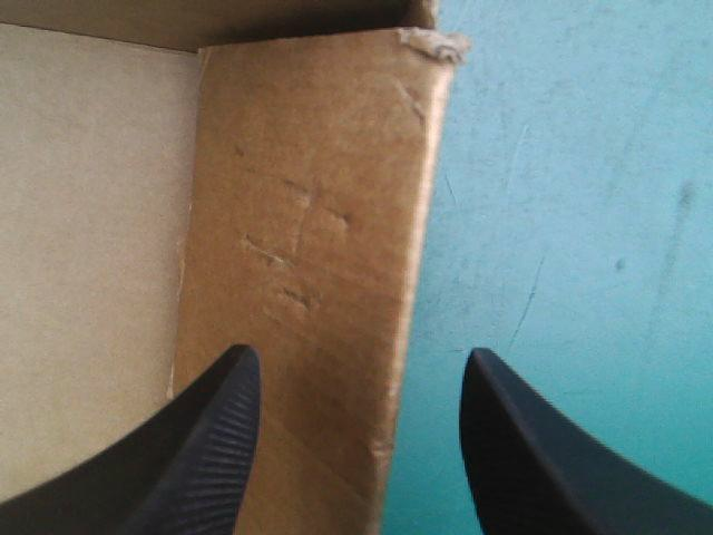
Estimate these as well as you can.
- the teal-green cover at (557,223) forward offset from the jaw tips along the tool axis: 10 centimetres
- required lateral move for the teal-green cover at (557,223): right
